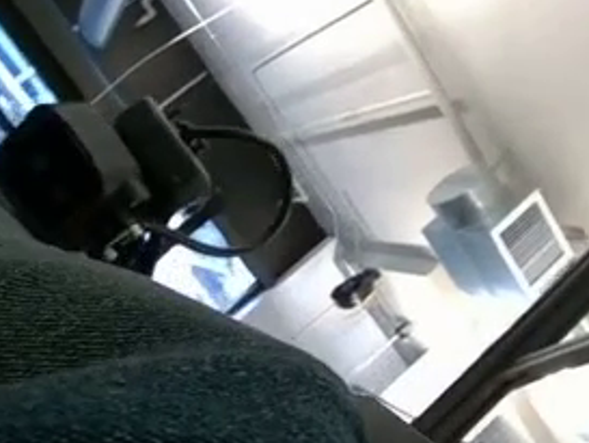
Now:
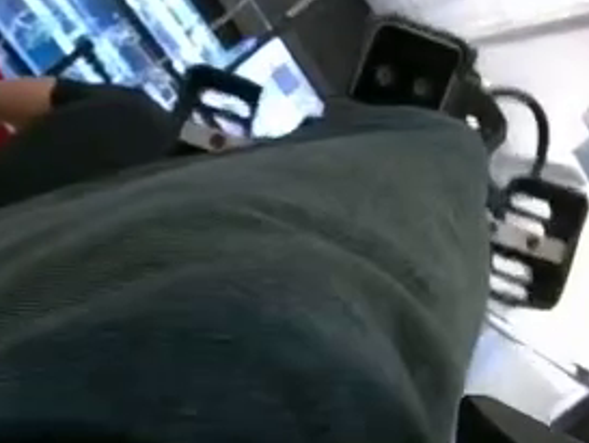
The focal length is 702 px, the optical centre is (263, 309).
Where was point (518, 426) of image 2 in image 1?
on the gripper
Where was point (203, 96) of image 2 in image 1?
moved
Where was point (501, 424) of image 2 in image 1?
on the gripper
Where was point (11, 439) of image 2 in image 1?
on the gripper
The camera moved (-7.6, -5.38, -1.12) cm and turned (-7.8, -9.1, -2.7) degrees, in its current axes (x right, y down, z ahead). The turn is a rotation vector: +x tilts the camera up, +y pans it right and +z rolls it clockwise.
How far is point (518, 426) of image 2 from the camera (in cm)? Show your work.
In image 1: it moves with the camera, so can't triangulate
Depth by eye ≈ 9.1 cm
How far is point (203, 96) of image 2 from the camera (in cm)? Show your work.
In image 1: it moved, so can't triangulate
Depth by eye ≈ 29.4 cm
